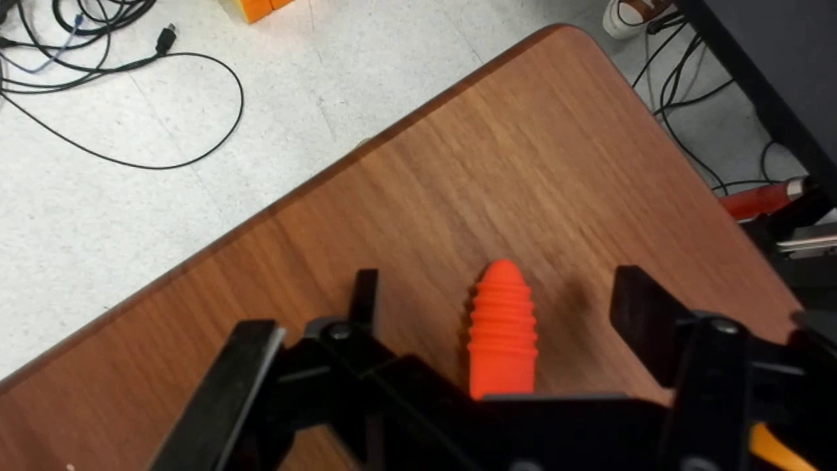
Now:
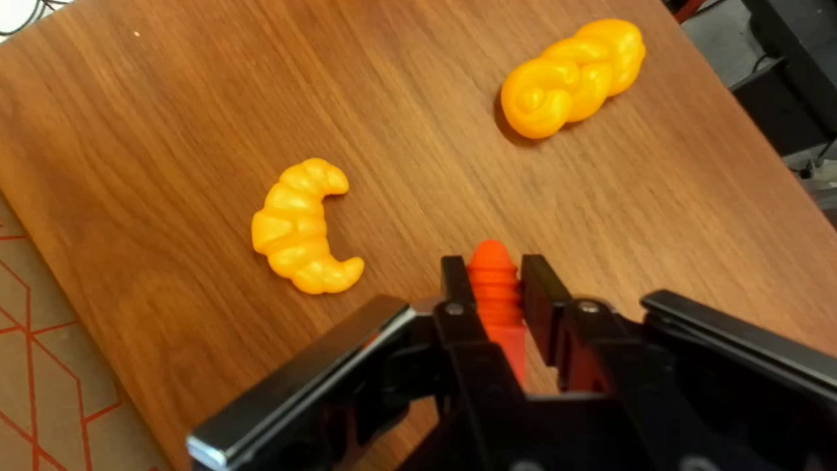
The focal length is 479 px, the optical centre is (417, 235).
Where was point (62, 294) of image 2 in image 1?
out of view
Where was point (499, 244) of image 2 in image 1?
moved
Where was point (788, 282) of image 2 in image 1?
out of view
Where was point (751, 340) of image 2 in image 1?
on the gripper
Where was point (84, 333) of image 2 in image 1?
out of view
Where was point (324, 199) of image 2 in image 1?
out of view
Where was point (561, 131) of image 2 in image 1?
out of view
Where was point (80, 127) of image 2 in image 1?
out of view
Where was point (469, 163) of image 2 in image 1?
out of view
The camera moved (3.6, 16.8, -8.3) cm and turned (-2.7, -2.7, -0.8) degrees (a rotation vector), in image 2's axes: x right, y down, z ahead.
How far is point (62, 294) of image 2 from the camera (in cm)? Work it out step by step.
Match in image 1: out of view, so can't triangulate
Depth ≈ 24.0 cm
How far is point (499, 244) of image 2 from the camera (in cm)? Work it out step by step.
Match in image 1: it moved, so can't triangulate
Depth ≈ 18.1 cm
